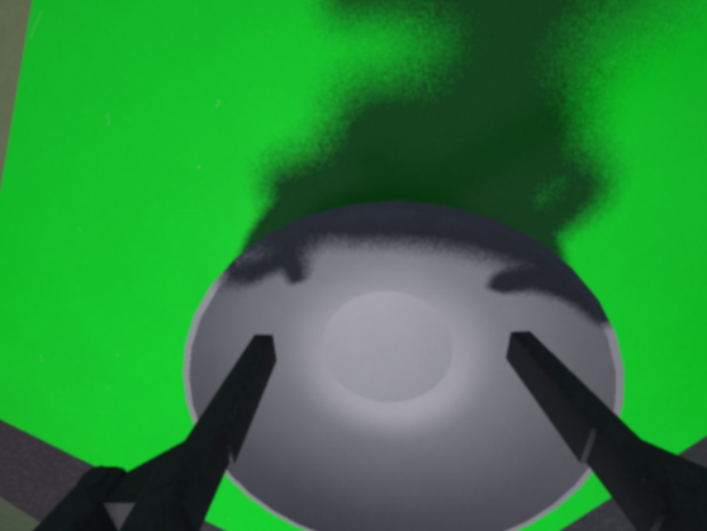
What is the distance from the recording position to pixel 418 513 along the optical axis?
172mm

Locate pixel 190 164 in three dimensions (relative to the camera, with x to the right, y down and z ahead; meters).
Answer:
(-0.088, -0.056, 0.161)

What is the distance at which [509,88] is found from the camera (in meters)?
0.136

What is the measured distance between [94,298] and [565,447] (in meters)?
0.288

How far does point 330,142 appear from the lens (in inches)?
5.94

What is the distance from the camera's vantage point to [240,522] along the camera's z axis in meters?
0.257

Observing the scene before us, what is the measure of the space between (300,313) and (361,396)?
7.2 cm

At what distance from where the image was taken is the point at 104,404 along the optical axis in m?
0.226

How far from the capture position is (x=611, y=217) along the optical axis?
0.491 feet

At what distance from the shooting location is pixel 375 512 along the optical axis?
0.573 feet

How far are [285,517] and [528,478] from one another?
5.26 inches

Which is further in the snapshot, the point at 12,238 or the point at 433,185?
the point at 12,238

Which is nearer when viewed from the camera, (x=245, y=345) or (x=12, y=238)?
(x=245, y=345)

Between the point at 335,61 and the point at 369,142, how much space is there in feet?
0.128

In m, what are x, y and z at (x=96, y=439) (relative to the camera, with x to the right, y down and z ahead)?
(-0.209, 0.141, 0.239)

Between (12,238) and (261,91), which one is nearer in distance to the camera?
(261,91)

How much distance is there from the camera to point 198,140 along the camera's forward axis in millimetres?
157
